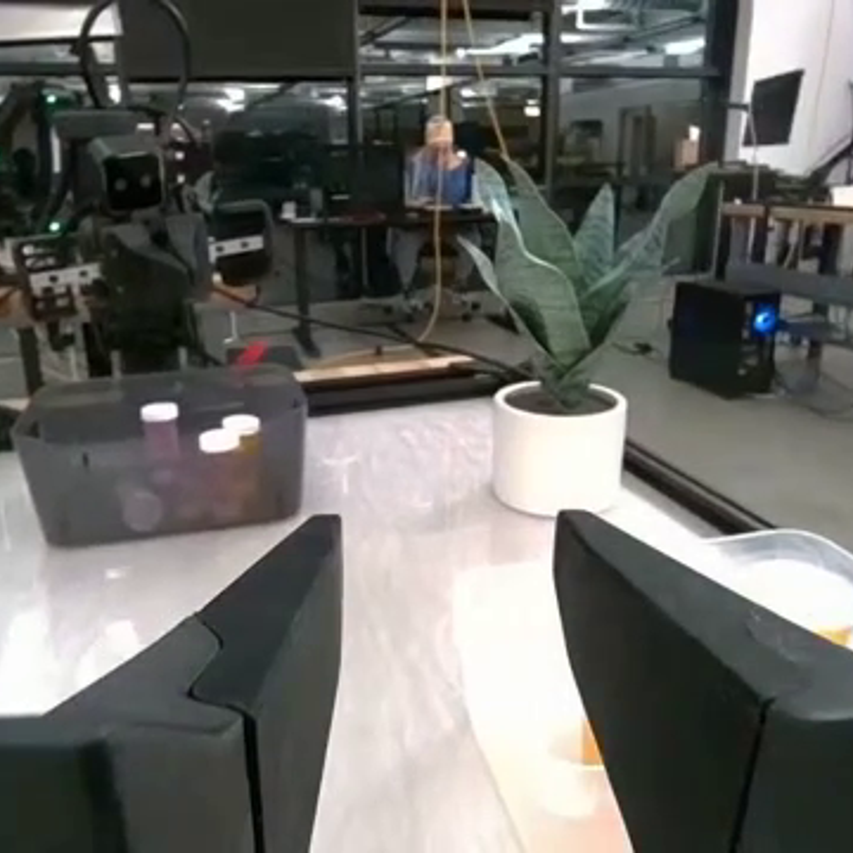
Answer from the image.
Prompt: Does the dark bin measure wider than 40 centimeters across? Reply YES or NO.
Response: NO

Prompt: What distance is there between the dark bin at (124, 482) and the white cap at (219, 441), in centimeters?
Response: 6.5 centimeters

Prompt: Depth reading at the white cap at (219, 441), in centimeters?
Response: 51.3 centimeters

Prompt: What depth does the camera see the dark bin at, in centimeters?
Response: 49.9 centimeters

